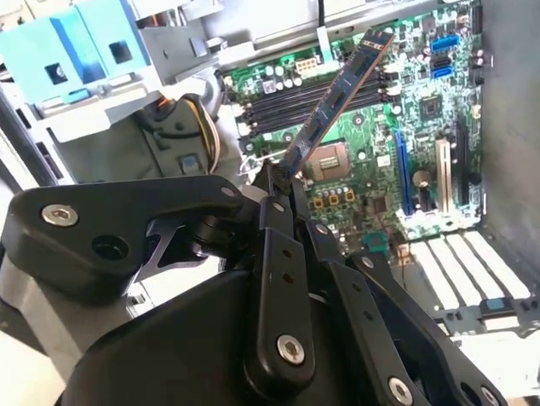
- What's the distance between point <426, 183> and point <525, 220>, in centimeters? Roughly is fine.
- Somewhere around 10 cm.
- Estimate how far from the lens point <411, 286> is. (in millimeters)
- Point <411, 286> sits about 346 mm away.
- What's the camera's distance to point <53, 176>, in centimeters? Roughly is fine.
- That's 23 cm.
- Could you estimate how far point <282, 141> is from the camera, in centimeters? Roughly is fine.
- I'd estimate 36 cm.
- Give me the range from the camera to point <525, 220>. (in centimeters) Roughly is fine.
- The depth is 31 cm.
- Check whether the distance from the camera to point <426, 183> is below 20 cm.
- No.
